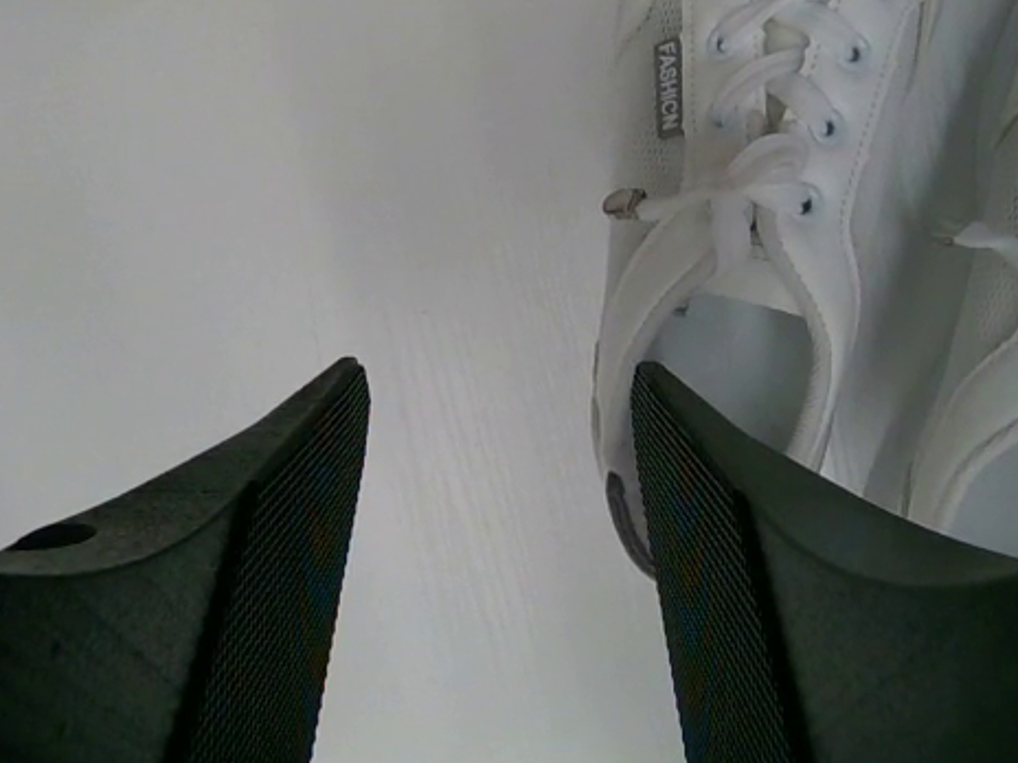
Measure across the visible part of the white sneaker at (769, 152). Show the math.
Physical size: about 6.7 cm
Endpoints: (628, 124), (882, 175)
Apparent size = sqrt((882 - 628)^2 + (175 - 124)^2) = 259 px
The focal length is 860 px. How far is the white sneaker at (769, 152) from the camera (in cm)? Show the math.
Distance = focal length * physical size / apparent size = 860 * 6.7 / 259 = 22.2 cm
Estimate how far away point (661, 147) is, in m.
0.226
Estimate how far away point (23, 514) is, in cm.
40.7
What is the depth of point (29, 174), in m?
0.378
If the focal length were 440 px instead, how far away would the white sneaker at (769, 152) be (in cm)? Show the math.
Distance = focal length * physical size / apparent size = 440 * 6.7 / 259 = 11.4 cm
